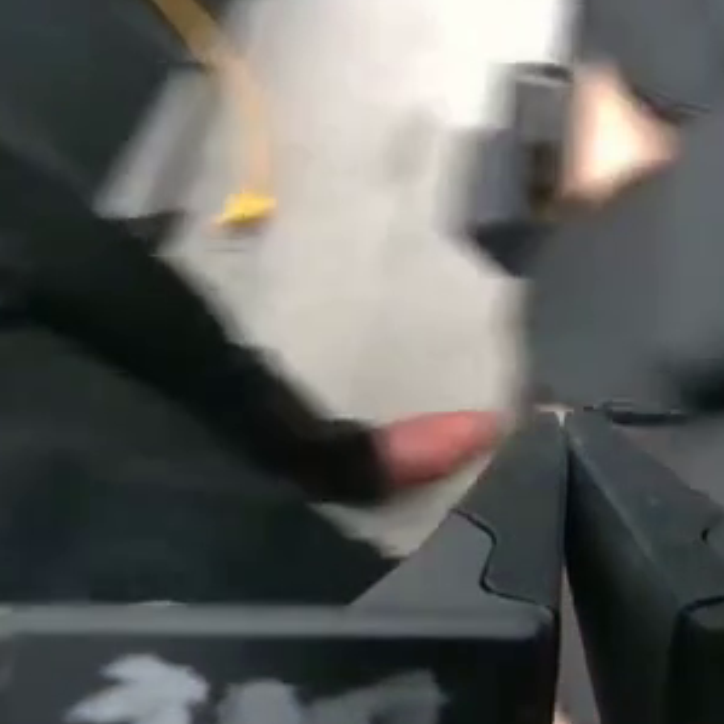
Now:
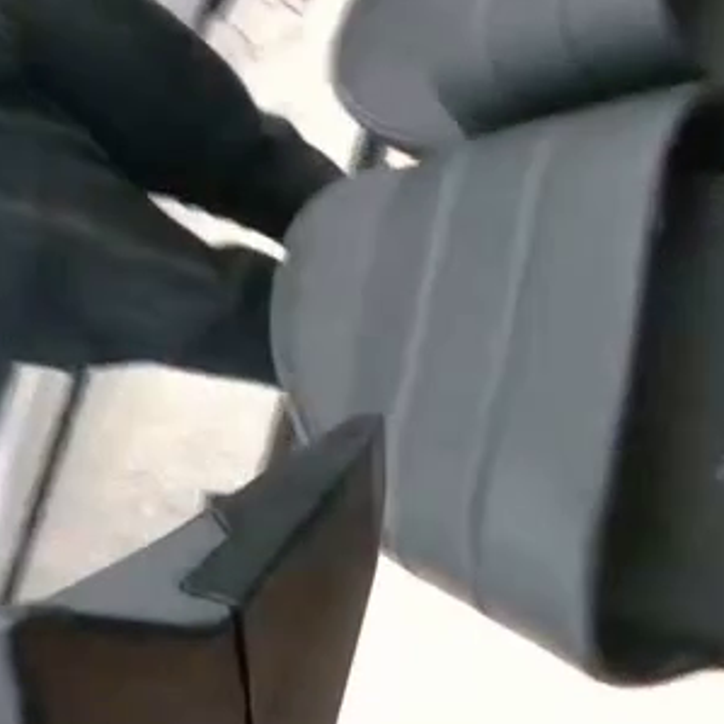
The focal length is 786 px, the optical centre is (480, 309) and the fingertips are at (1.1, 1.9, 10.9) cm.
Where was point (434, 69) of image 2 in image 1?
[654, 352]
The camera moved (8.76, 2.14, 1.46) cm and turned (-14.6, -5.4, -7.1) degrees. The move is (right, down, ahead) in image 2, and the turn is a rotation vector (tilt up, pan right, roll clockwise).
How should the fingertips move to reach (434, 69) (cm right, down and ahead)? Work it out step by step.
Match in image 1: (654, 352)
Lens distortion: small
With the camera's turn undone = (654, 352) rotated by (14.6, 5.4, 7.1) degrees = (743, 176)
Shift in x = 743 - 434 = 309 px
Pixels from centre = 743 - 480 = 263 px
Depth = (focal length * move right - pixels from centre * move ahead) / shift = (786 * 8.76 - 263 * 1.46) / 309 = (6885.36 - 383.98) / 309 = 6501.38 / 309 = 21.0 cm
Right of the camera = (x - centre x) * depth / focal length = (434 - 480) * 21.0 / 786 = -1.2 cm
Down from the camera = (y - centre y) * depth / focal length = (69 - 309) * 21.0 / 786 = -6.4 cm
From the fingertips = (right, down, depth) - fingertips = (-1.2, -6.4, 21.0) - (1.1, 1.9, 10.9) = (-2.3, -8.3, 10.1) cm
If I closed now, would that point be between the fingertips? no
